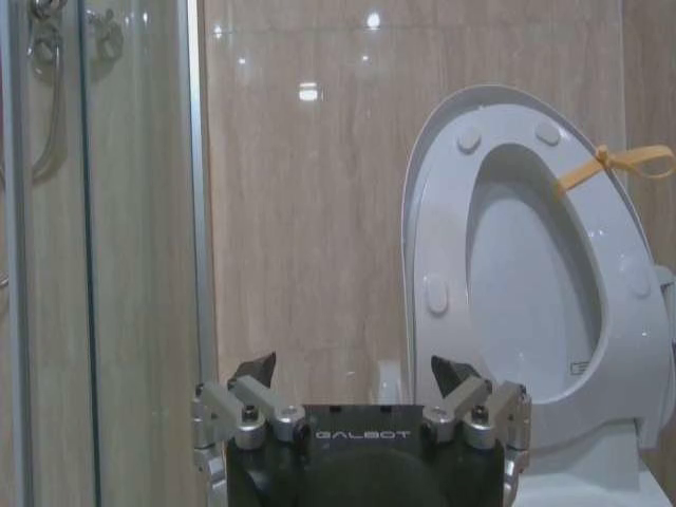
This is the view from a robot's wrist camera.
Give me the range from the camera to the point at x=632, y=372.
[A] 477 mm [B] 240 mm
A
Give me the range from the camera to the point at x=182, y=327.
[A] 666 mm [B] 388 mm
A
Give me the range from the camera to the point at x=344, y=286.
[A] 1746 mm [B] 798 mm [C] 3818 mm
B
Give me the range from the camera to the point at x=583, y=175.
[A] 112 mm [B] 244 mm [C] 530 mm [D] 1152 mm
C
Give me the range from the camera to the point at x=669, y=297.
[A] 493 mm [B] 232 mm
A
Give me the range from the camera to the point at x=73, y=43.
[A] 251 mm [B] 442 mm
B
